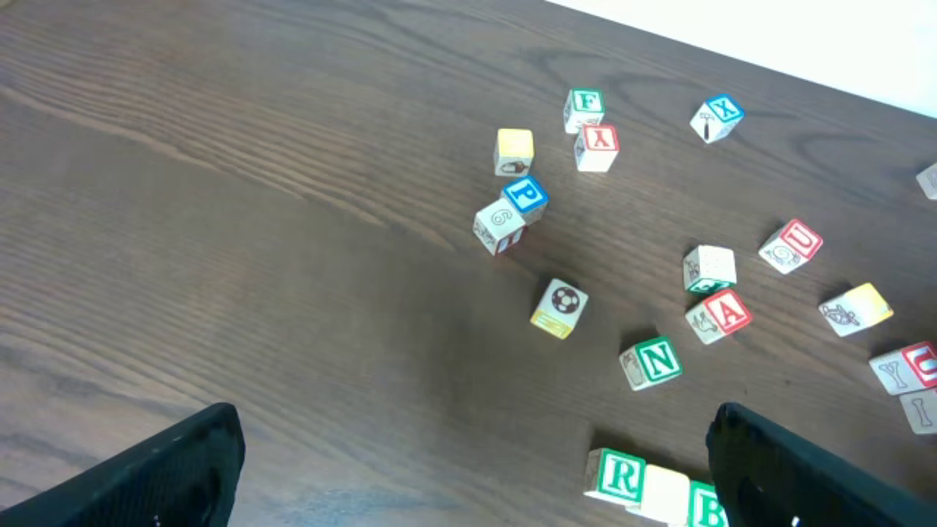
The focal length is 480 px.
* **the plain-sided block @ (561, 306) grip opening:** 1 inch.
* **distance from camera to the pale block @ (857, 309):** 15 inches.
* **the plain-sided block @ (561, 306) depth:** 14 inches.
